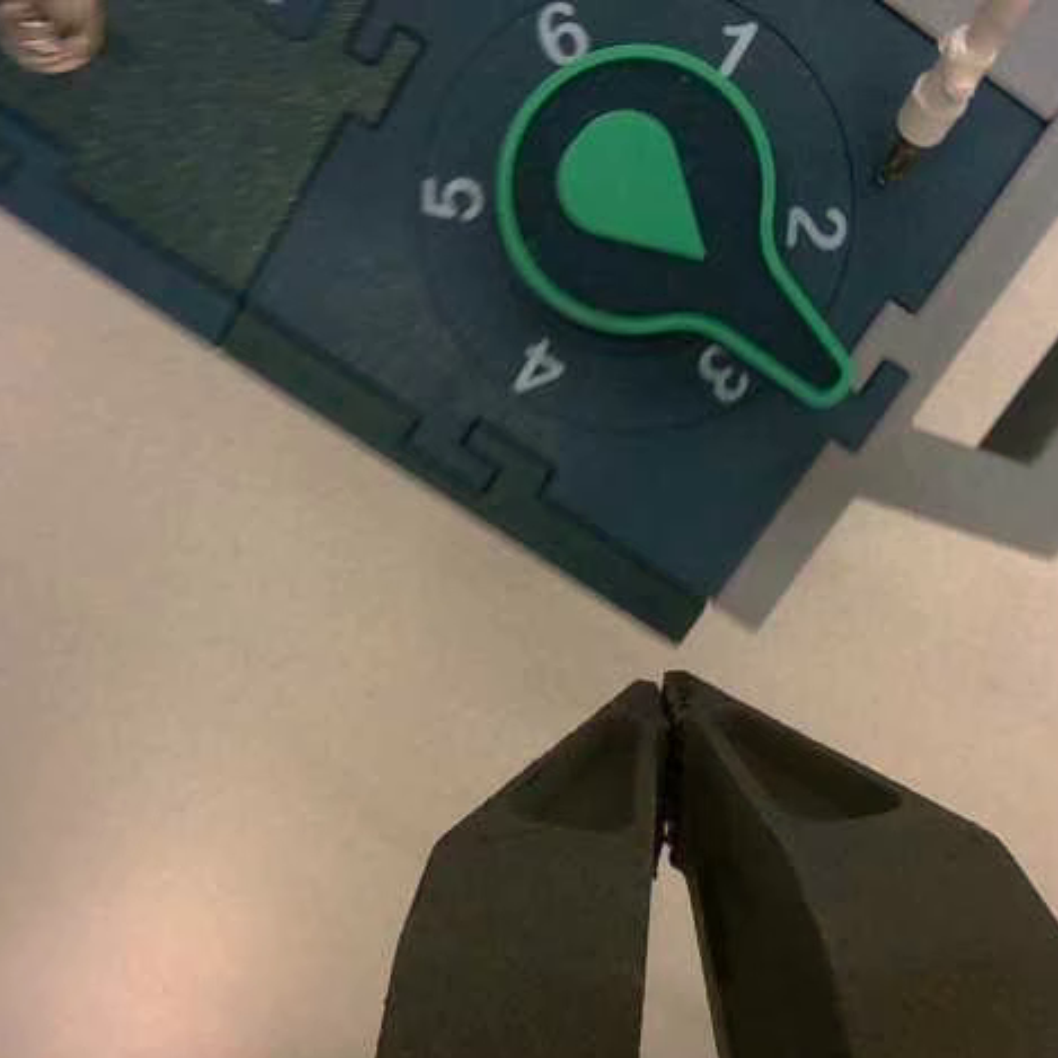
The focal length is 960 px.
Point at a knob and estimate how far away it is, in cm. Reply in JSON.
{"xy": [639, 195], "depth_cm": 14.1}
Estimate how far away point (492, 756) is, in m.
0.277
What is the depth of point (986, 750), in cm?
26.9
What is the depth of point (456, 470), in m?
0.171
